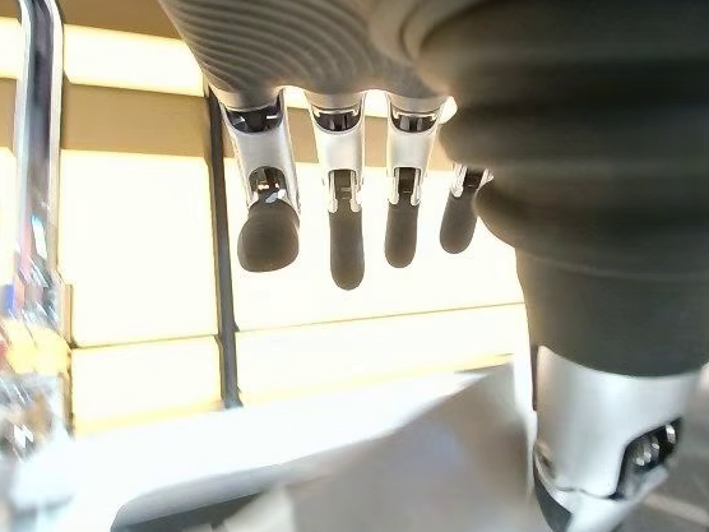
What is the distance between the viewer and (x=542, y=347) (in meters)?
0.074

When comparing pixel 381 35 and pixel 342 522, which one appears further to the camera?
pixel 342 522

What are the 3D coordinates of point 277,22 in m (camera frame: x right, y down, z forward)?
(-0.014, -0.043, 0.073)

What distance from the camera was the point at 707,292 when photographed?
0.055 m

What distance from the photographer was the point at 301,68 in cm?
8.6

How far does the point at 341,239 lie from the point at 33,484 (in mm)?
231

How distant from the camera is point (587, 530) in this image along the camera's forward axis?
0.084m

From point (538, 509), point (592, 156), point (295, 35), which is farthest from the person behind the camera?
point (538, 509)

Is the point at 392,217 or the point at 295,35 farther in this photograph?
the point at 392,217

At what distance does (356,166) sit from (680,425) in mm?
121

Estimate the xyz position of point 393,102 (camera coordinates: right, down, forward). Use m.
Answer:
(0.013, -0.052, 0.130)

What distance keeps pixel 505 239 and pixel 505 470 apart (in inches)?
4.54

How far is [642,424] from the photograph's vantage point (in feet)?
0.228

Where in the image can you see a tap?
(36, 144)

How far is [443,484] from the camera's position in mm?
144

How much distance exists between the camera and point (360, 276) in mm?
173

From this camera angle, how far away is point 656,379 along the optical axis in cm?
6.4
